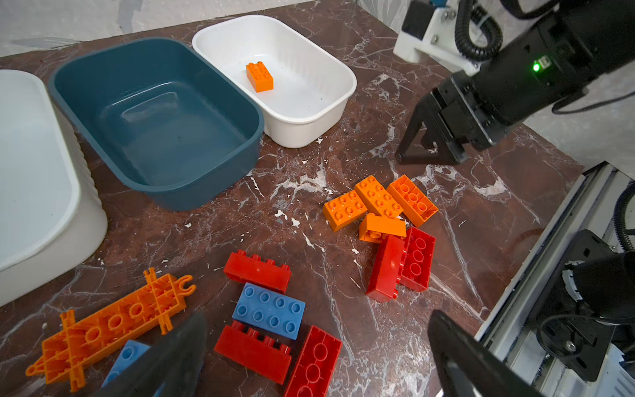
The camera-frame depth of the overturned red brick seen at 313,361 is 20.1 centimetres.
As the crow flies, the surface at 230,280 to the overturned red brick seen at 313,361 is 11.3 centimetres.
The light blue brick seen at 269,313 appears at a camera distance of 21.4 centimetres.
